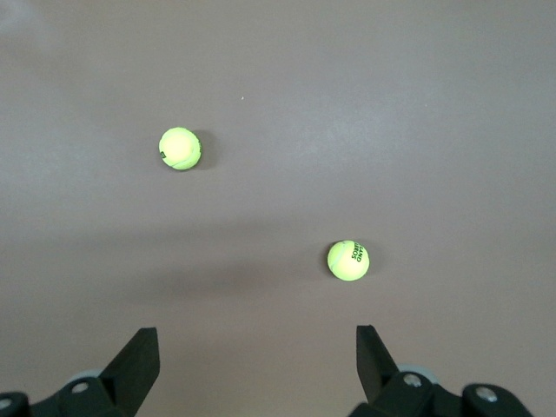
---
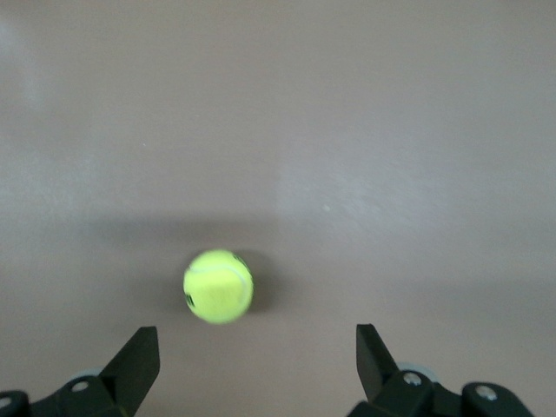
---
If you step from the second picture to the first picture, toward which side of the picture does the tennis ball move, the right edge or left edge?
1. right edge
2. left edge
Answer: 1
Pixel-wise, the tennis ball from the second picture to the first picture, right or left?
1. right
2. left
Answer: 1
